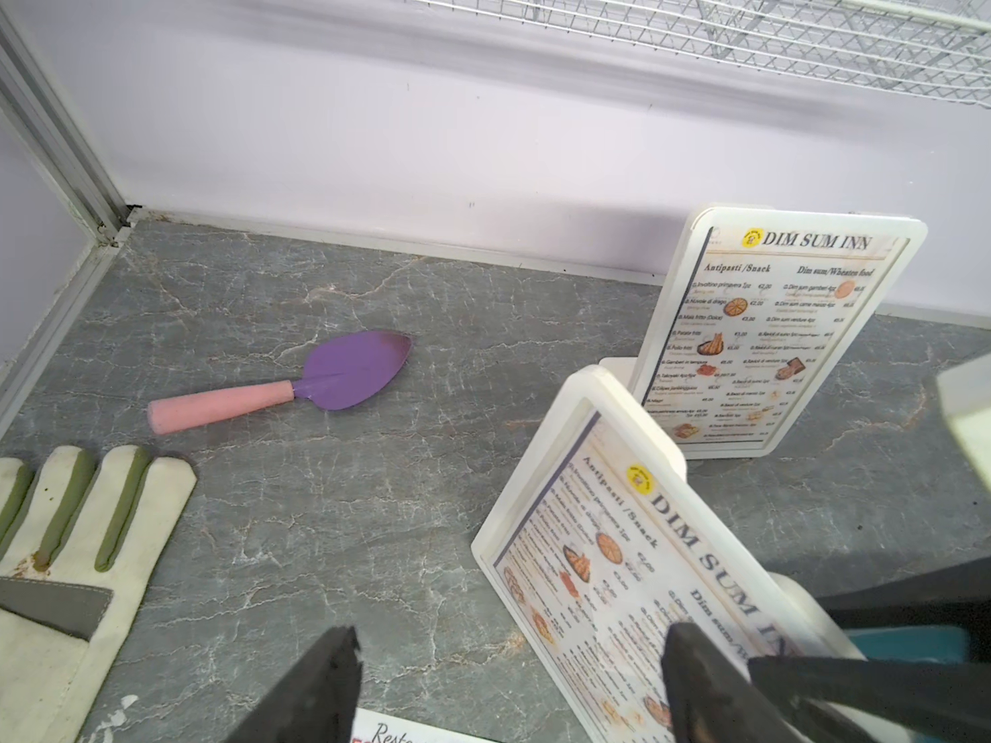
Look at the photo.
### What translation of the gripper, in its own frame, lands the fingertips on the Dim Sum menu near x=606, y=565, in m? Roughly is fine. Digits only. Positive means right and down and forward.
0.06, 0.10, 0.12

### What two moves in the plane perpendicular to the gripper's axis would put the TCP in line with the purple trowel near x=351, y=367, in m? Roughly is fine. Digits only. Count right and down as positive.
-0.14, 0.08

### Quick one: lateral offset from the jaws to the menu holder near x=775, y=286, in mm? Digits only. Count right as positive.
192

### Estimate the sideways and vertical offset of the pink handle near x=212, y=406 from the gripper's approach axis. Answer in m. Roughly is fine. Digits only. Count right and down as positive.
-0.24, 0.09

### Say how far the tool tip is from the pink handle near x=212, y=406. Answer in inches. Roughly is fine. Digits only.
14

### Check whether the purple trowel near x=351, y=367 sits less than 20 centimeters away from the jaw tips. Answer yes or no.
No.

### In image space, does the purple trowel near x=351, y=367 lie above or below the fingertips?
Above.

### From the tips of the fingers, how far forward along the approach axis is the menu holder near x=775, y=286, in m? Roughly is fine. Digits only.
0.25

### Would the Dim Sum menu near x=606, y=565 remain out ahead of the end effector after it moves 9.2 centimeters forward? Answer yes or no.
Yes.

